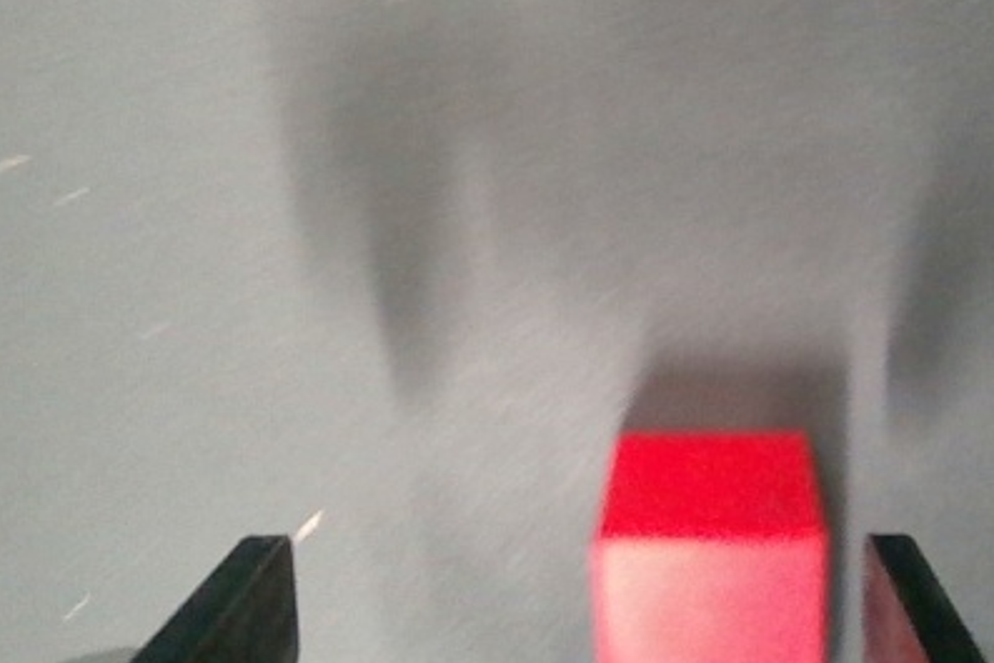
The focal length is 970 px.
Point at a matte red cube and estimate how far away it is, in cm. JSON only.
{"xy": [709, 551], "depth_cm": 14.8}
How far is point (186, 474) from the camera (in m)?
0.194
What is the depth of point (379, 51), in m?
0.166
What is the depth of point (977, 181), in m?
0.162
